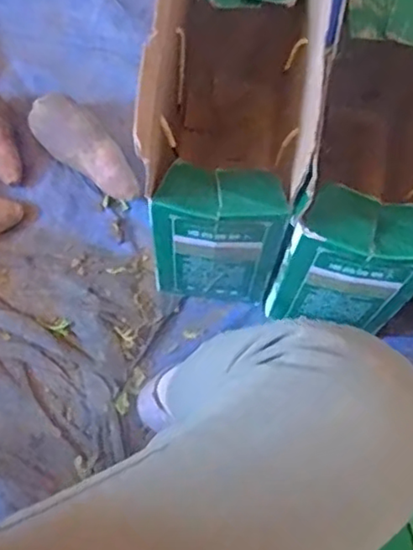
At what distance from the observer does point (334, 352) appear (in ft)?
1.12

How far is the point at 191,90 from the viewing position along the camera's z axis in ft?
2.96

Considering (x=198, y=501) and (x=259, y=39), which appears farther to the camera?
(x=259, y=39)

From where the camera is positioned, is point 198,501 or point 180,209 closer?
point 198,501

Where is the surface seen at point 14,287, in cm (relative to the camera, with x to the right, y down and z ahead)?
(-24.6, 1.5, 79.5)

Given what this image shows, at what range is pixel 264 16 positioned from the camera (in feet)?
2.72

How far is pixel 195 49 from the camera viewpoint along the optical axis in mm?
874

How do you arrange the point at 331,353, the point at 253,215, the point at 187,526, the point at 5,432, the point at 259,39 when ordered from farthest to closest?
1. the point at 259,39
2. the point at 5,432
3. the point at 253,215
4. the point at 331,353
5. the point at 187,526

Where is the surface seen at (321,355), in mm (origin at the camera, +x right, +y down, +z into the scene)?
(62, 43, 343)

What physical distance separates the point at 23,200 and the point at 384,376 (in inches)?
25.31

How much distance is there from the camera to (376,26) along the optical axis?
69.7cm

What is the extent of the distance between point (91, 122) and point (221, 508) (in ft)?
2.02

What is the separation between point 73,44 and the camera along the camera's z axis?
3.036ft

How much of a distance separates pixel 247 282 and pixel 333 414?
1.409 feet

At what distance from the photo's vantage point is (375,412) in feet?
1.03

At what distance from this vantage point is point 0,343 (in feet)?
2.52

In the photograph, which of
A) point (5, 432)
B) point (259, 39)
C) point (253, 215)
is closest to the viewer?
point (253, 215)

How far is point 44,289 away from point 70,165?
0.17 meters

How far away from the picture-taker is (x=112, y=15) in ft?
3.12

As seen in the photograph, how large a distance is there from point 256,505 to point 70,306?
524mm

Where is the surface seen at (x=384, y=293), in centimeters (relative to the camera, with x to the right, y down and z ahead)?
(18.4, 1.8, 65.8)

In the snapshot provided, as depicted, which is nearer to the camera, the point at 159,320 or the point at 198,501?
the point at 198,501

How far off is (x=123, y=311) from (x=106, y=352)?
0.190 ft
